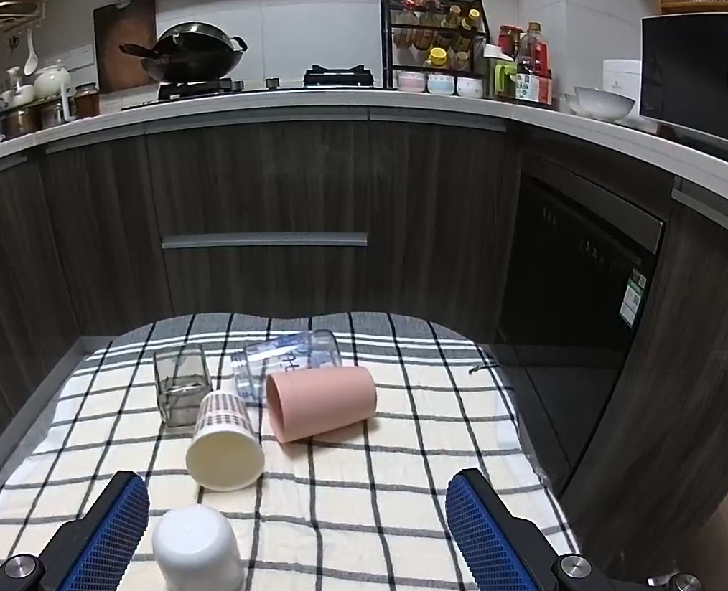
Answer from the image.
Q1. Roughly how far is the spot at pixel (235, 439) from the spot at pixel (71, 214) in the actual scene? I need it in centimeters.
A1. 115.5

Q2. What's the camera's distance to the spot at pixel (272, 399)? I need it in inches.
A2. 18.1

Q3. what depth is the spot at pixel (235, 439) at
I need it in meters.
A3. 0.362

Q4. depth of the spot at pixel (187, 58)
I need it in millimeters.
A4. 1118

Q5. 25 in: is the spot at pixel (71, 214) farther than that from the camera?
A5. yes

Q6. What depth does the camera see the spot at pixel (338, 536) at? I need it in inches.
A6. 13.4

